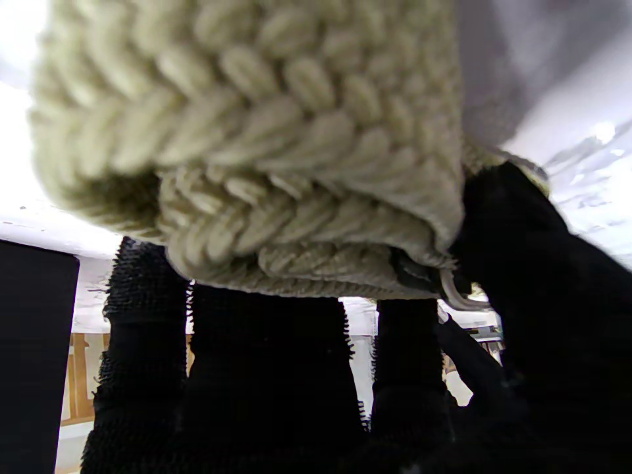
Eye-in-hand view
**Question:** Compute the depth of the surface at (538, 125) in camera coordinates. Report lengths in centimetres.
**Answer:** 9.5

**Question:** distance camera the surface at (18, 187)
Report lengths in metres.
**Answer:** 0.102

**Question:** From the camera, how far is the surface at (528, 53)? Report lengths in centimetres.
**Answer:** 7.1

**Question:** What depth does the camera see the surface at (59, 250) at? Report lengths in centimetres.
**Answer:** 15.3

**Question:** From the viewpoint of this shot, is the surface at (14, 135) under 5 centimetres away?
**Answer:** No

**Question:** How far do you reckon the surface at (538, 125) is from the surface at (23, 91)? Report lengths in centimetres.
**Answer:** 11.8

